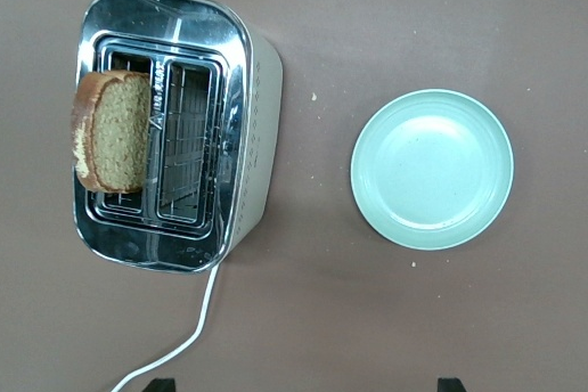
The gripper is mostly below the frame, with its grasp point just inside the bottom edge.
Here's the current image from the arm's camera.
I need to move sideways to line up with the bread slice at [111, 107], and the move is one hundred seventy-five millimetres left.
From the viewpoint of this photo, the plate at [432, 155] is five hundred fifty-five millimetres away.
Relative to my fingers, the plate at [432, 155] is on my right.
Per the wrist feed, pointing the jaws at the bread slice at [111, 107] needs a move up.
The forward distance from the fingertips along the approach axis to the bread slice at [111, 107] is two hundred seven millimetres.
